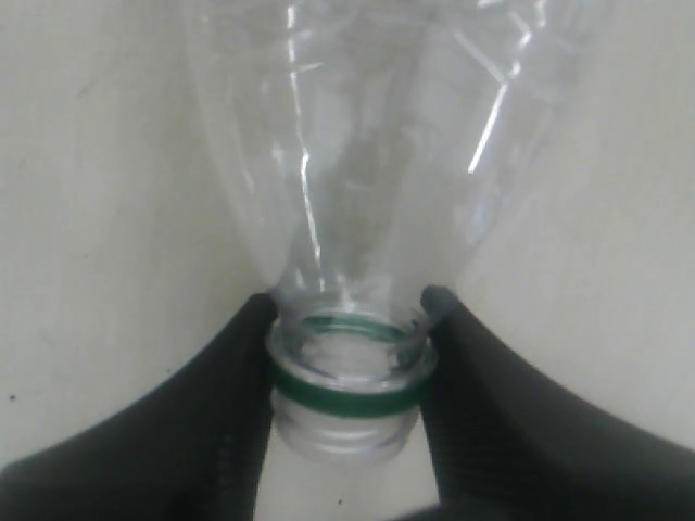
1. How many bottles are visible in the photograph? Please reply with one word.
One
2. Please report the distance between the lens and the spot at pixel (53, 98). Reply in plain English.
In camera coordinates, the spot at pixel (53, 98) has a depth of 113 mm.
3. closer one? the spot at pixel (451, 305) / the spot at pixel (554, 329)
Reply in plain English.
Of the spot at pixel (451, 305) and the spot at pixel (554, 329), the shallower in depth is the spot at pixel (451, 305).
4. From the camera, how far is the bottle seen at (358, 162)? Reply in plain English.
In this image, the depth of the bottle seen at (358, 162) is roughly 125 mm.
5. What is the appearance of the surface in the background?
Pale, off-white and lightly speckled
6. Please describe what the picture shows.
A clear plastic bottle with a green ring around its neck is held upside down between two dark gripper fingers above a pale surface.
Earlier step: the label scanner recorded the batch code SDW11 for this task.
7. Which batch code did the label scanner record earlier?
SDW11
